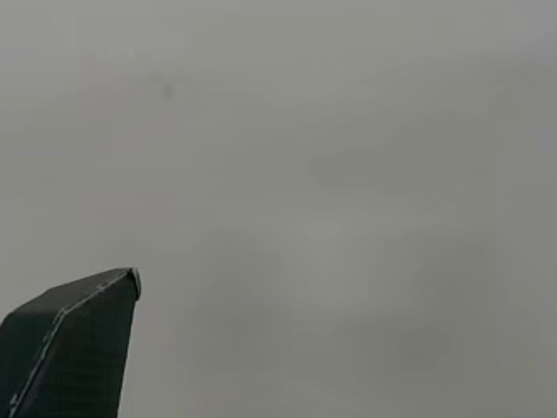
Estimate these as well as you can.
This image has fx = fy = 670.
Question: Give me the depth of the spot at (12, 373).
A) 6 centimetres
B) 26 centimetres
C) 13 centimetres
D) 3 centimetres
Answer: A)

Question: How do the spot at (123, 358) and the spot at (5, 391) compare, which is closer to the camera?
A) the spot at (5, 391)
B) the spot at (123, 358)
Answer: A)

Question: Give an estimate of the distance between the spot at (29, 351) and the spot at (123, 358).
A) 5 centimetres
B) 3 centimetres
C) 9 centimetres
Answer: B)

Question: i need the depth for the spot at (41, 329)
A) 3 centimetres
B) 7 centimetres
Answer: B)

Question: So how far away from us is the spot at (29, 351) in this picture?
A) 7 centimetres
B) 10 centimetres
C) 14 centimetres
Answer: A)

